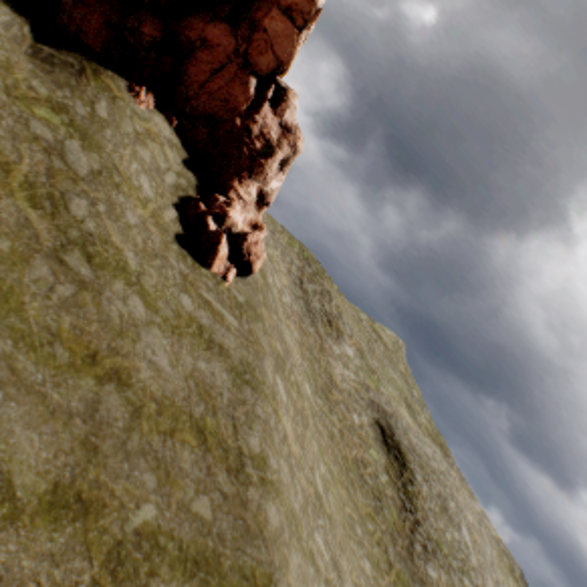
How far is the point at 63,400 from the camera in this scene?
13.6 m

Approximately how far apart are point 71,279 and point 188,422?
4400 mm

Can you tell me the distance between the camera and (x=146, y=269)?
1811 centimetres

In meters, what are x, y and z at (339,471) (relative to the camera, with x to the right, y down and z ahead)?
(2.38, 8.53, 33.18)

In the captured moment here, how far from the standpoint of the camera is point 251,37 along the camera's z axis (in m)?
23.0

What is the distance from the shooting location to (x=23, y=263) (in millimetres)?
14373

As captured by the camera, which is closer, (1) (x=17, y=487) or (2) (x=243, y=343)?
(1) (x=17, y=487)

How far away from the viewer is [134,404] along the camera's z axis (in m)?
15.2

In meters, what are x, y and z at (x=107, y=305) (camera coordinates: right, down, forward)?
(-4.36, 0.18, 15.94)

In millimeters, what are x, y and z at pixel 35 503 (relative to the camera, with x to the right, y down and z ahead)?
(-4349, 3466, 12022)

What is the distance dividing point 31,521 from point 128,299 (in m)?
6.16

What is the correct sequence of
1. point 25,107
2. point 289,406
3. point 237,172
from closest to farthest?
1. point 25,107
2. point 289,406
3. point 237,172

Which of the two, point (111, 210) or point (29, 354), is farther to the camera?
point (111, 210)

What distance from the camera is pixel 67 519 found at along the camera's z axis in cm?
1238

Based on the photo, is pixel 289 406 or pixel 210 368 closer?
pixel 210 368

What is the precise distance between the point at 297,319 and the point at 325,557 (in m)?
20.8

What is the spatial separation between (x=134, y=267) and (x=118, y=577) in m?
7.66

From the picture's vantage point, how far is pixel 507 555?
2221 inches

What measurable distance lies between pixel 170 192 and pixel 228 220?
218 centimetres

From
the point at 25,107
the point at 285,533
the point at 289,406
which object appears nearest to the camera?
the point at 25,107

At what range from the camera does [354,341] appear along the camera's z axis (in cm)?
5015

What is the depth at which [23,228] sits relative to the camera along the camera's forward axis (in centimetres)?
1481

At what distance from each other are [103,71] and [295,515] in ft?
48.4
